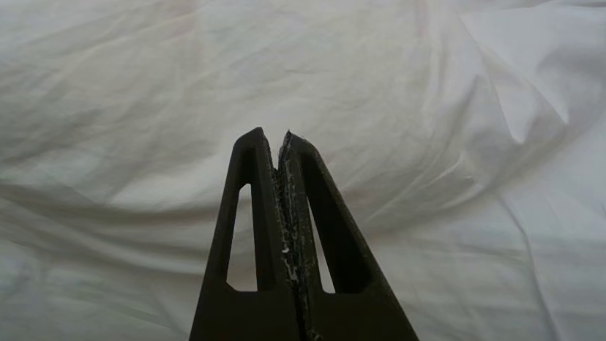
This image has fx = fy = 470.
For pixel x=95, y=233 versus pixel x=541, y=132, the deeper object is pixel x=541, y=132.
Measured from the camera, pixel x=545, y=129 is 33.2 centimeters away.
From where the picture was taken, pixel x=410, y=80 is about 27.4 centimeters away.
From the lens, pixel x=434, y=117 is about 27.9 centimeters away.
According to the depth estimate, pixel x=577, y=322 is 38.0 centimeters from the camera.
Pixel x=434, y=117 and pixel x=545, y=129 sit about 10.0 centimeters from each other.
